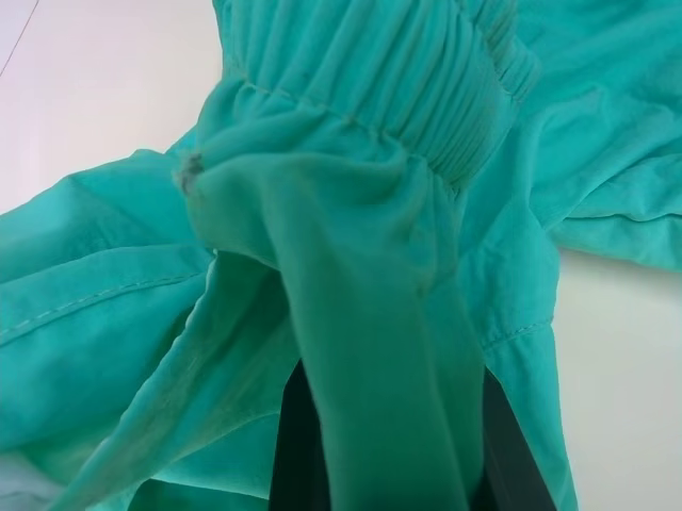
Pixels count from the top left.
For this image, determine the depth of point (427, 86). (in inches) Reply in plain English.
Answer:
Point (427, 86) sits 2.7 in from the camera.
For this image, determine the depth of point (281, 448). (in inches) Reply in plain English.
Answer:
Point (281, 448) sits 2.4 in from the camera.
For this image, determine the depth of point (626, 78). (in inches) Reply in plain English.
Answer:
Point (626, 78) sits 5.3 in from the camera.
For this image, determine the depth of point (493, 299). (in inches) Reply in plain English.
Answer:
Point (493, 299) sits 4.5 in from the camera.
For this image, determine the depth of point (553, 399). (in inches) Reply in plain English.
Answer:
Point (553, 399) sits 4.4 in from the camera.
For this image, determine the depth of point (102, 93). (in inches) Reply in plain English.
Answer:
Point (102, 93) sits 9.9 in from the camera.
